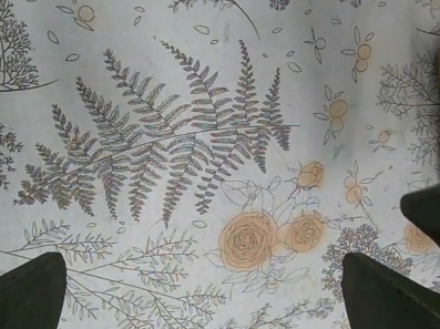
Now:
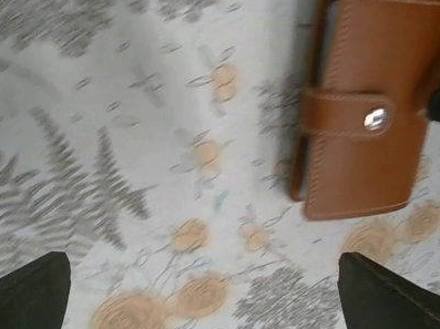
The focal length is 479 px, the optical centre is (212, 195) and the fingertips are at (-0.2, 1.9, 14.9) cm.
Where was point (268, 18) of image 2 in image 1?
[400, 18]
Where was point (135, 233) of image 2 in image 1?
[276, 160]
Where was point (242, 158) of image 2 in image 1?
[360, 121]
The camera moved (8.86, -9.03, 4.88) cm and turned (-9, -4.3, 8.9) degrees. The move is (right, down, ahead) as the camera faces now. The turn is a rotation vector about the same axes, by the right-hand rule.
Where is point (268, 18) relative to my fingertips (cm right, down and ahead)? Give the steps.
In image 1: (400, 18)
Lens distortion: small
With the camera's turn undone = (400, 18) rotated by (9, 4.3, -8.9) degrees = (421, -115)
Parallax in x = 421 - 268 = 153 px
Pixels from centre = 421 - 212 = 209 px
Depth = (focal length * move right - pixels from centre * move ahead) / parallax = (479 * 8.86 - 209 * 4.88) / 153 = (4243.94 - 1019.92) / 153 = 3224.02 / 153 = 21.1 cm
Right of the camera = (x - centre x) * depth / focal length = (268 - 212) * 21.1 / 479 = 2.5 cm
Down from the camera = (y - centre y) * depth / focal length = (18 - 195) * 21.1 / 479 = -7.8 cm
From the fingertips = (right, down, depth) - fingertips = (2.5, -7.8, 21.1) - (-0.2, 1.9, 14.9) = (2.7, -9.7, 6.2) cm
Between the fingers? no
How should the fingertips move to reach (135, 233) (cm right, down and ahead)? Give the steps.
In image 1: (276, 160)
Lens distortion: small
With the camera's turn undone = (276, 160) rotated by (9, 4.3, -8.9) degrees = (303, 69)
Parallax in x = 303 - 135 = 168 px
Pixels from centre = 303 - 212 = 91 px
Depth = (focal length * move right - pixels from centre * move ahead) / parallax = (479 * 8.86 - 91 * 4.88) / 168 = (4243.94 - 444.08) / 168 = 3799.86 / 168 = 22.6 cm
Right of the camera = (x - centre x) * depth / focal length = (135 - 212) * 22.6 / 479 = -3.6 cm
Down from the camera = (y - centre y) * depth / focal length = (233 - 195) * 22.6 / 479 = 1.8 cm
From the fingertips = (right, down, depth) - fingertips = (-3.6, 1.8, 22.6) - (-0.2, 1.9, 14.9) = (-3.4, -0.1, 7.7) cm
Between the fingers? no
